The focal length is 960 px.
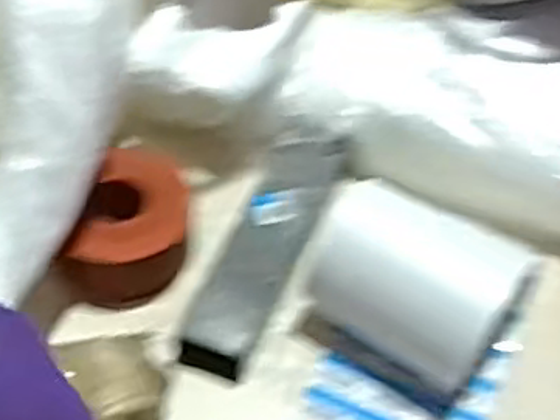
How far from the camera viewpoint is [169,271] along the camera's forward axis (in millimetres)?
641

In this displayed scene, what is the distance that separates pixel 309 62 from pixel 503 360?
25.1 cm

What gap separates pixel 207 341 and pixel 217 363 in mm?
16

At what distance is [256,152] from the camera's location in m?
0.698

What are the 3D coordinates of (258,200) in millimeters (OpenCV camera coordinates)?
(-15, -6, 659)

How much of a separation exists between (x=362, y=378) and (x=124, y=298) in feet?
0.529

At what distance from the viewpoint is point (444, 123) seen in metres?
0.667

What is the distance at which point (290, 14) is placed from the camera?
70.8 centimetres

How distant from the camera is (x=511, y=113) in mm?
657

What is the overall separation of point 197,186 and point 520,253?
0.727ft

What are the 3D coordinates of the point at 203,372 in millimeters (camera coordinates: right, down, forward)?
(-47, 101, 596)

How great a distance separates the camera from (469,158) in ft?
2.175

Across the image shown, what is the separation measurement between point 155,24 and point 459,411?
1.139 ft

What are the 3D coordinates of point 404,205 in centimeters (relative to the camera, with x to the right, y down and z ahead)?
(7.8, -0.3, 60.4)

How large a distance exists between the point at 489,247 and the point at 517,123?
0.111 m

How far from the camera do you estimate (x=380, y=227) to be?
602 millimetres

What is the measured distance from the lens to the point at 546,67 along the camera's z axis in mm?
661

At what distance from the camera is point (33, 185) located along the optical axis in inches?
21.47

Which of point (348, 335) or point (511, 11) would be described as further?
point (511, 11)

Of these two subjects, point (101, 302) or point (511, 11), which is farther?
point (511, 11)

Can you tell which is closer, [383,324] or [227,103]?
[383,324]
